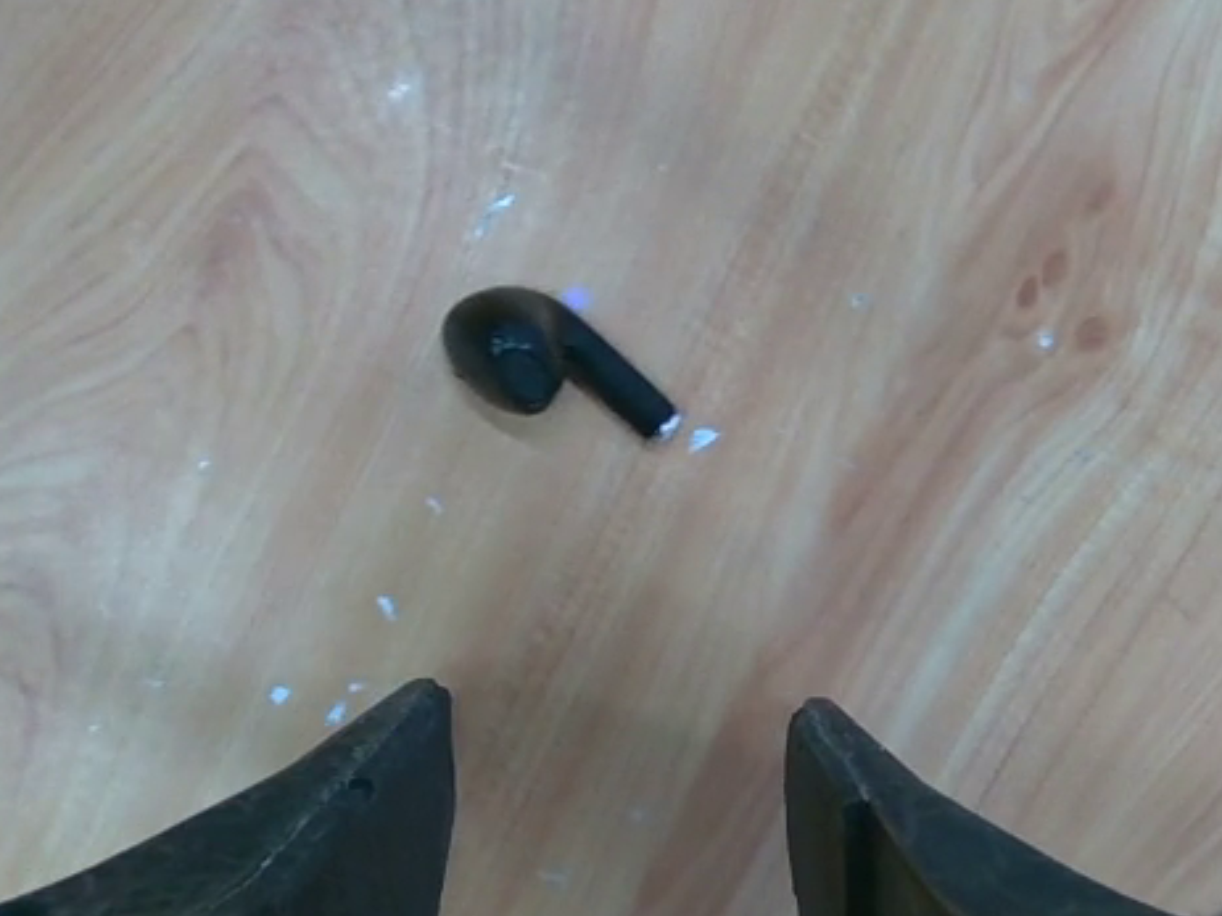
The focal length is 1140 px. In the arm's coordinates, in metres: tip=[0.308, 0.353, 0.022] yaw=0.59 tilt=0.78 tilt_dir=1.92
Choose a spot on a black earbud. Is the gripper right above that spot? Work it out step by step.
Black earbud: at (521, 344)
Spot straight below the gripper: (607, 707)
Gap right in the picture ≈ -0.011 m
Gap up in the picture ≈ 0.048 m
Picture right, in the arm's axes = (cos(yaw), sin(yaw)) = (cos(0.59), sin(0.59)) = (0.831, 0.556)
Picture up, in the arm's axes = (-sin(yaw), cos(yaw)) = (-0.556, 0.831)
Move = gap right * picture right + gap up * picture up = -0.011 * (0.831, 0.556) + 0.048 * (-0.556, 0.831) = (-0.036, 0.034) m
Target = tip + move = (0.308, 0.353) + (-0.036, 0.034) = (0.272, 0.387) m
Length of the move = sqrt((-0.036)^2 + 0.034^2) = 0.050 m
Lined up (within 0.02 m)? 0.050 >= 0.02, so no
